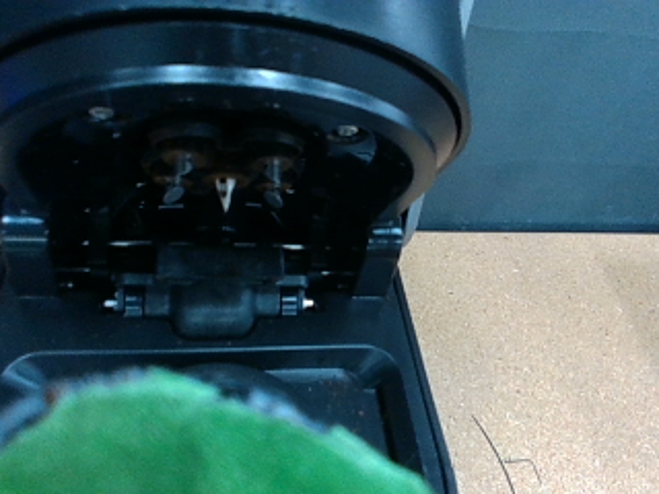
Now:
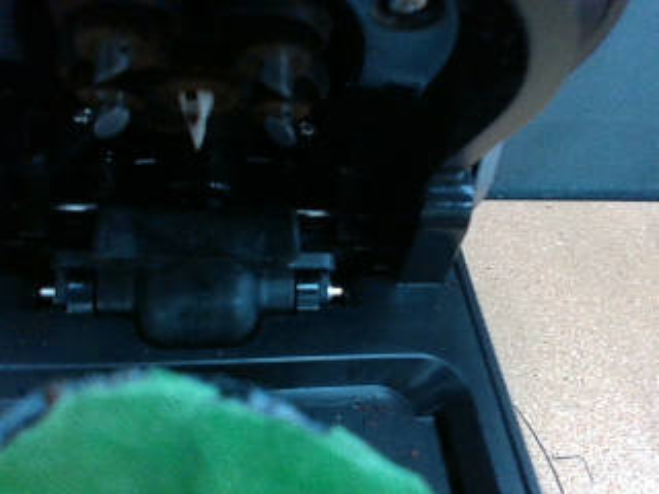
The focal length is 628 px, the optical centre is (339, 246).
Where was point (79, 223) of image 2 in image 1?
[125, 254]
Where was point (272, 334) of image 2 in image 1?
[264, 331]
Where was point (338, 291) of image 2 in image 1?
[310, 302]
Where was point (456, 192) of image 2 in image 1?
[390, 233]
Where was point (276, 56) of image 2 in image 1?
[273, 162]
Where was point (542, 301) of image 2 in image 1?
[499, 322]
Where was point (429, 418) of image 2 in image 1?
[372, 390]
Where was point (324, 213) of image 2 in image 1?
[301, 246]
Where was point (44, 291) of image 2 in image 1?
[107, 302]
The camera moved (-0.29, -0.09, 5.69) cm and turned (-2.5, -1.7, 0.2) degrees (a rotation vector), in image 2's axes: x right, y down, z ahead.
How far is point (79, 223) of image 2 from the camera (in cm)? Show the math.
Same point in image 1: (125, 254)
Lens distortion: small
Without the rotation = (125, 254) rotated by (2.5, 1.7, -0.2) degrees = (146, 227)
Disparity in x = 146 - 79 = 67 px
Pixels from centre = 146 - 339 = -193 px
Depth = (focal length * move right - pixels from centre * move ahead) / disparity = (628 * (-0.29) - (-193) * 5.69) / 67 = (-182.12 - (-1098.17)) / 67 = 916.05 / 67 = 13.7 cm
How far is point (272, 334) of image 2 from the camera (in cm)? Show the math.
Same point in image 1: (264, 331)
Lens distortion: small
Without the rotation = (264, 331) rotated by (2.5, 1.7, -0.2) degrees = (283, 303)
Disparity in y = 303 - 334 = -31 px
Pixels from centre = 303 - 246 = 57 px
Depth = (focal length * move down - pixels from centre * move ahead) / disparity = (628 * (-0.09) - 57 * 5.69) / (-31) = (-56.52 - 324.33) / (-31) = -380.85 / (-31) = 12.3 cm
